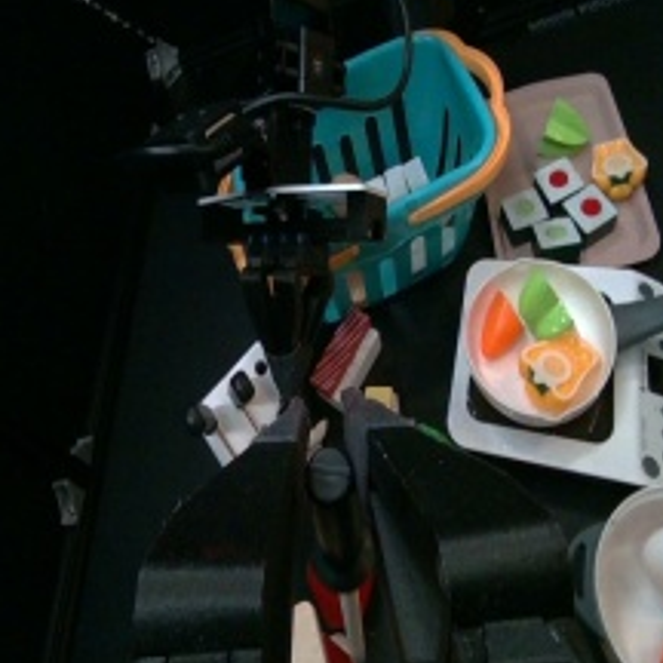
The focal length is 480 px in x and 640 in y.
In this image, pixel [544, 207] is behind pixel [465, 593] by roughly 438 mm.
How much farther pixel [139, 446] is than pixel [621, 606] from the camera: 206 mm.
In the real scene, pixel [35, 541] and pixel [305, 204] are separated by 380 mm, point to point.
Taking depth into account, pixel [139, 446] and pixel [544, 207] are 484 mm apart.
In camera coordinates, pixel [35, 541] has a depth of 455 mm.
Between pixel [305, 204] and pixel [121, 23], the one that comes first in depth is pixel [305, 204].
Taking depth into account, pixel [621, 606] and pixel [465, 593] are 331 mm apart.
